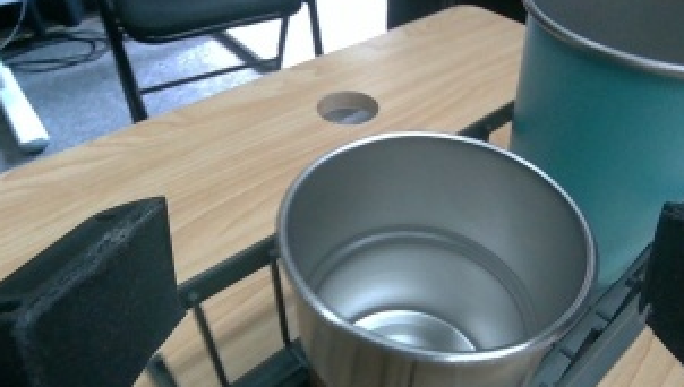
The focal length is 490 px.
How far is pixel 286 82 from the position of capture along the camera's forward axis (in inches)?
16.88

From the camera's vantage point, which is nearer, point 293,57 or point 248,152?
point 248,152

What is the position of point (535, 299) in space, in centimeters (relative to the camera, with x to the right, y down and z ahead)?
(5.8, 3.2, 14.5)

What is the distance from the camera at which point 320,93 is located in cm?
41.6

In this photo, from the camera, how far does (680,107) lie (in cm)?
13.0

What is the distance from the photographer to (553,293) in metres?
0.133

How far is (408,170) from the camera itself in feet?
0.511

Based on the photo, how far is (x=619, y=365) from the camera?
230 mm

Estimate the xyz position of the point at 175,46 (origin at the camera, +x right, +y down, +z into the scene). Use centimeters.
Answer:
(-58.6, -51.9, 177.0)

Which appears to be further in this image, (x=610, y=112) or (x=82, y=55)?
(x=82, y=55)

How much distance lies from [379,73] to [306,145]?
0.122m

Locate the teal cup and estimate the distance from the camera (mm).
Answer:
[639, 102], 133 mm

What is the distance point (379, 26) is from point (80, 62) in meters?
1.082

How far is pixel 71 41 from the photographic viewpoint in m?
1.810

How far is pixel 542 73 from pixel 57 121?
1593 millimetres

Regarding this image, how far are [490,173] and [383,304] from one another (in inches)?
2.50

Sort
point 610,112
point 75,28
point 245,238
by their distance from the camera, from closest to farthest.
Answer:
1. point 610,112
2. point 245,238
3. point 75,28

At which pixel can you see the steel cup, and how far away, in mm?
(426, 272), 173 mm

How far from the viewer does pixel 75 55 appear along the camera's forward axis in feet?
5.721
